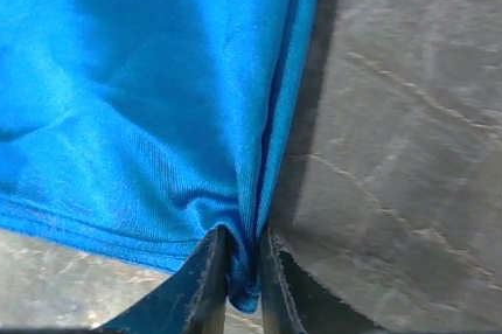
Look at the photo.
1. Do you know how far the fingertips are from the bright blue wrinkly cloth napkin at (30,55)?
About 9.3 centimetres straight-line.
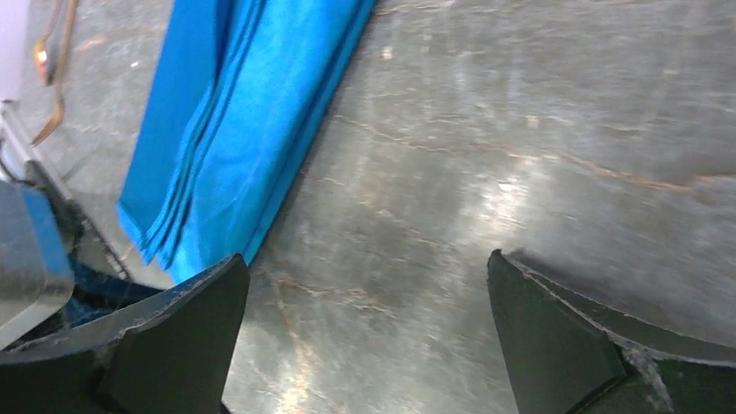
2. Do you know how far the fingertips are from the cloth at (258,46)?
About 14.3 centimetres straight-line.
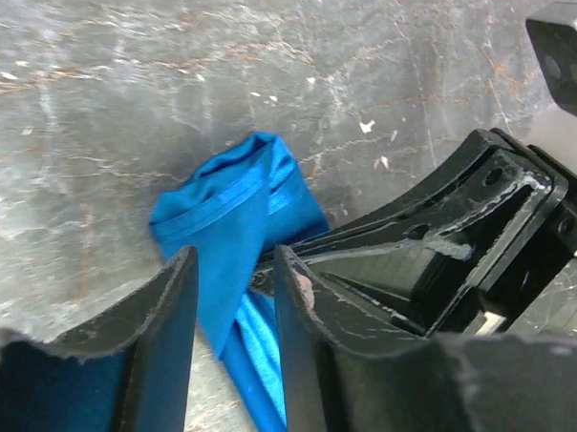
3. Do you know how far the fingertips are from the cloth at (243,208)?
About 3.0 centimetres straight-line.
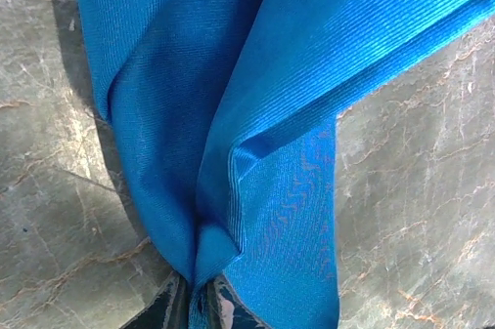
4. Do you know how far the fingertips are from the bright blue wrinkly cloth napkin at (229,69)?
About 7.1 centimetres straight-line.
